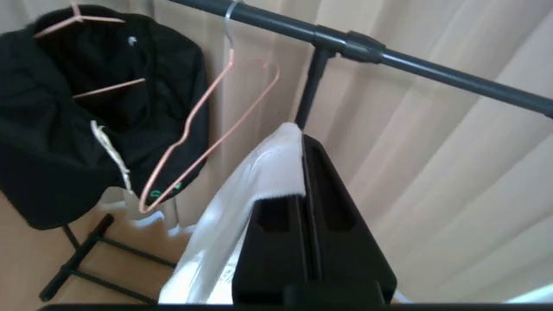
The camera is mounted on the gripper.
For this image, determine the depth of the spot at x=420, y=40. I need it in cm. Leave out the unit.
Answer:
58.6
Which sits in front relative to the camera, the spot at x=178, y=103 or the spot at x=88, y=235?
Answer:
spot at x=178, y=103
Looking at this photo, is the spot at x=241, y=37 farther from the camera than the spot at x=85, y=139? Answer yes or no.
Answer:
Yes
What is the depth value of the spot at x=448, y=121? I need it in cm. Leave out the unit.
Answer:
68.2
Estimate the camera's range to the spot at x=46, y=176. I need it in cm. Leave out the unit.
Answer:
56.8
